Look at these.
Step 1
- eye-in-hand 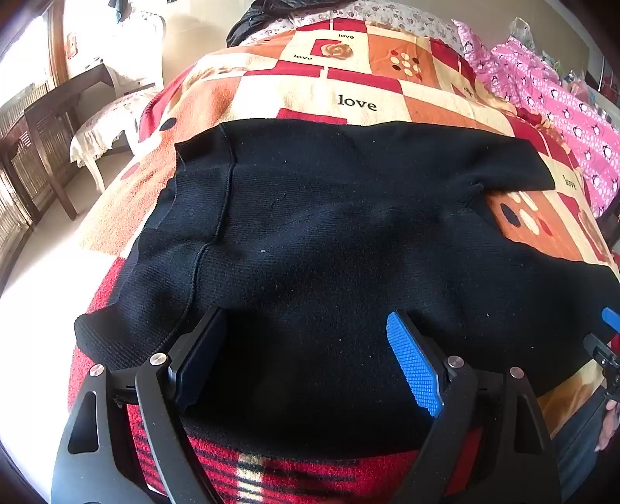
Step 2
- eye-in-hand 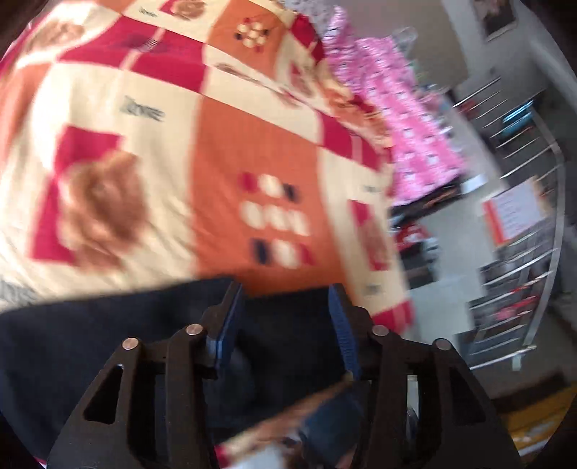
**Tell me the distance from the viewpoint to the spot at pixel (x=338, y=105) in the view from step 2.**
80.4 cm

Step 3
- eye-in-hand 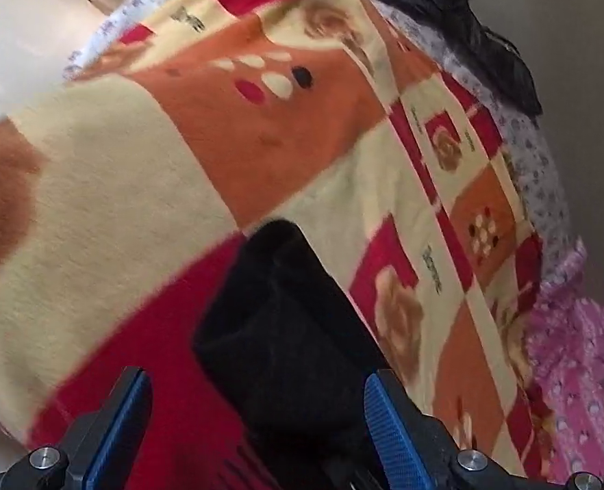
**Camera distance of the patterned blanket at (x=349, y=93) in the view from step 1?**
28.3 cm

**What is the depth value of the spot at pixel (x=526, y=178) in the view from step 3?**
114.6 cm

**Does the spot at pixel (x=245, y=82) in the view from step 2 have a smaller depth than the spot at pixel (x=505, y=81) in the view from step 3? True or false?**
true

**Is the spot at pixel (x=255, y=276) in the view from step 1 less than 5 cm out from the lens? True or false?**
false

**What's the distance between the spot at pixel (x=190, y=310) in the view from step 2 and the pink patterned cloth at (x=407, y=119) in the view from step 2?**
118.3 cm

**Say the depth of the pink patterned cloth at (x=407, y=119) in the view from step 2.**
87.8 cm

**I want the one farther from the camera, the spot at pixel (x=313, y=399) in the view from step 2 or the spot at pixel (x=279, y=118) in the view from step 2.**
the spot at pixel (x=279, y=118) in the view from step 2

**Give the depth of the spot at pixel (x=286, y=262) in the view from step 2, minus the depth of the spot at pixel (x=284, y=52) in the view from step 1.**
-21.7 cm

